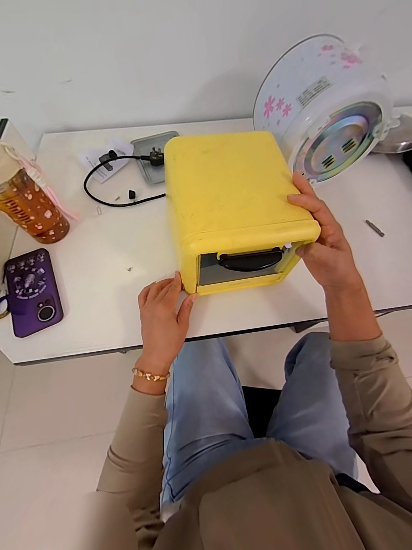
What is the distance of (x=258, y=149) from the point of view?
1.110 feet

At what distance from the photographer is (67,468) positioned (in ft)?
3.519

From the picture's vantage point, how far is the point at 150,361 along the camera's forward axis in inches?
12.78

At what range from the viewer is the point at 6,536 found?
88.3cm

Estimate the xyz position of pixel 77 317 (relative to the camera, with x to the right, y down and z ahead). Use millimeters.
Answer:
(-229, 76, 397)

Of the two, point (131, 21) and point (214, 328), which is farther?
point (131, 21)

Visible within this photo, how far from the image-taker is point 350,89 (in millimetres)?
357

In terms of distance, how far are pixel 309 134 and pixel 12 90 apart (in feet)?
2.280

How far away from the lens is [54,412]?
1.124 metres

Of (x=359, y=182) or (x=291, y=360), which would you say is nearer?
(x=359, y=182)

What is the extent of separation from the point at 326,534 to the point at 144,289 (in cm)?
35.6

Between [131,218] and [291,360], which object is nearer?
[131,218]

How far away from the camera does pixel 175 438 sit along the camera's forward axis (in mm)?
504

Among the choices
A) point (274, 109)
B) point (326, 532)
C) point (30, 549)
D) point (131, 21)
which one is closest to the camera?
point (326, 532)

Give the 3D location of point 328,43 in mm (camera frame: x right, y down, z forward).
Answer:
(217, -408, 394)

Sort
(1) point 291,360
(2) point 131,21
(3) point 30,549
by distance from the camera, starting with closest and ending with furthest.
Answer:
1. (2) point 131,21
2. (1) point 291,360
3. (3) point 30,549

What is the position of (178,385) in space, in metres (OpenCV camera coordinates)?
(-0.070, 0.282, 0.570)

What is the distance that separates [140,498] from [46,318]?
0.300 metres

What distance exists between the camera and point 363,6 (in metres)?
0.487

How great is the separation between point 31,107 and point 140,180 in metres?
0.347

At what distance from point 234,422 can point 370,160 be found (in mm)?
737

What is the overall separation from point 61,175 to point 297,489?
0.709 m

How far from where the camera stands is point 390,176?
559 mm
